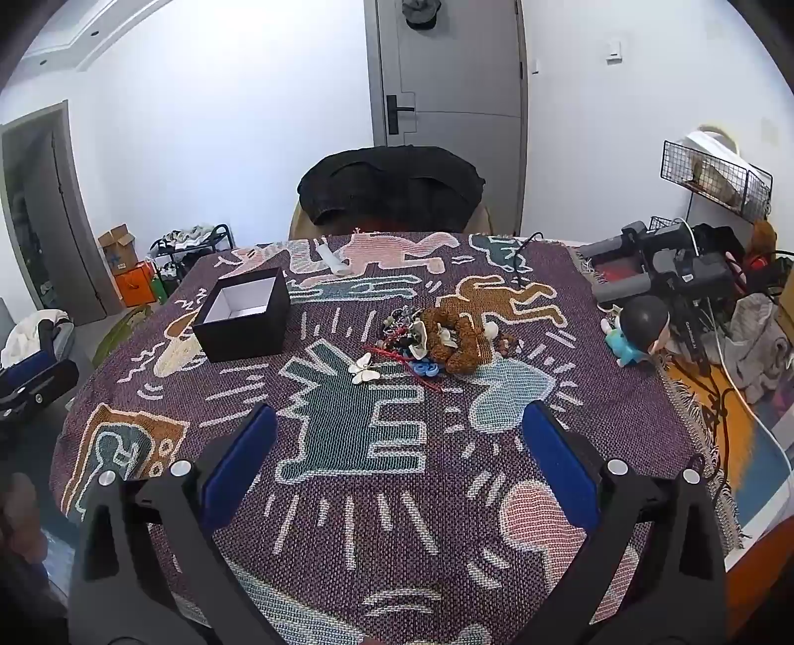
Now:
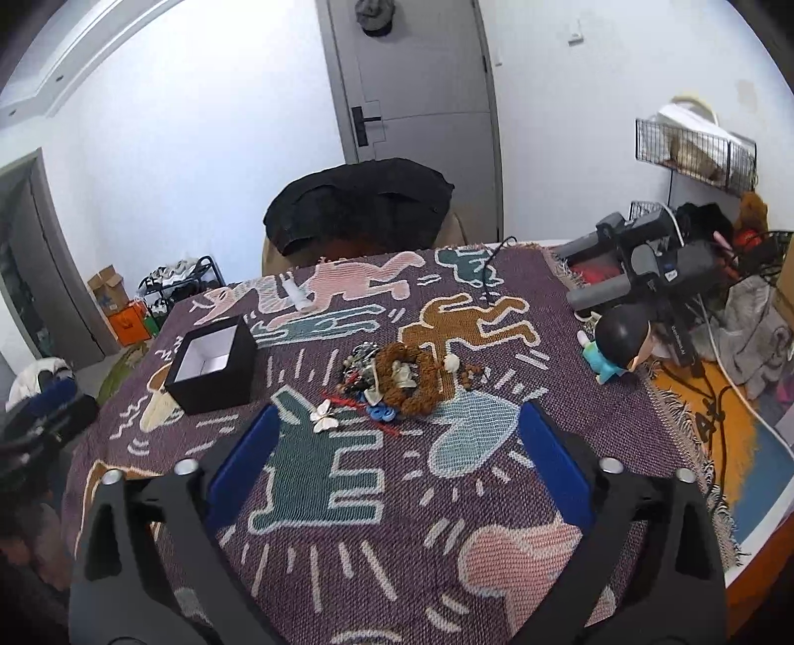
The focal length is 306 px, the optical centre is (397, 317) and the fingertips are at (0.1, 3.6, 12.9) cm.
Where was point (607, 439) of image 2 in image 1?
[628, 413]
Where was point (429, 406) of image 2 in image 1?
[471, 366]
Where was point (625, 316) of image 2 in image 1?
[648, 304]
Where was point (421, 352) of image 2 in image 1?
[460, 319]
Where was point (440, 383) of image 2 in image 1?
[478, 349]
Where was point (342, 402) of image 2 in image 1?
[384, 356]
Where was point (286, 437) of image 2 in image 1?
[322, 387]
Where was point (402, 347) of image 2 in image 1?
[443, 312]
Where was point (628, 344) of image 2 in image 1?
[649, 328]
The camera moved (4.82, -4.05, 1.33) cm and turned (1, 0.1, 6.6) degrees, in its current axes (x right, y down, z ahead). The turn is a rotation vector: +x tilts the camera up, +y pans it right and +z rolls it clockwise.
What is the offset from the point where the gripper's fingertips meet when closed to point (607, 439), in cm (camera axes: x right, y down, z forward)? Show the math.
In image 1: (628, 413)
Lens distortion: too large to triangulate
Depth ≈ 22.2 cm
Right of the camera ≈ 19.9 cm
Down from the camera ≈ 11.5 cm
Offset = (right, down, depth) − fingertips = (19.9, 11.5, 22.2) − (0.1, 3.6, 12.9) = (19.8, 7.9, 9.3) cm
Would closing now pinch that exact spot? no
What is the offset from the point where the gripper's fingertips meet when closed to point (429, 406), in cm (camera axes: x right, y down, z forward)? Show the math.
In image 1: (471, 366)
Lens distortion: small
Corrected for the turn = (471, 366) rotated by (-1, -0.1, -6.6) degrees = (476, 363)
Shift in x = 476 − 429 = 47 px
Pixels from centre = 476 − 397 = 79 px
Depth = (focal length × move right − pixels from centre × move ahead) ÷ shift = (306 × 4.82 − 79 × 1.33) ÷ 47 = (1474.92 − 105.07) ÷ 47 = 1369.85 ÷ 47 = 29.1 cm
Right of the camera ≈ 3.1 cm
Down from the camera ≈ 8.8 cm
Offset = (right, down, depth) − fingertips = (3.1, 8.8, 29.1) − (0.1, 3.6, 12.9) = (3.0, 5.2, 16.2) cm
Would closing now pinch that exact spot? no
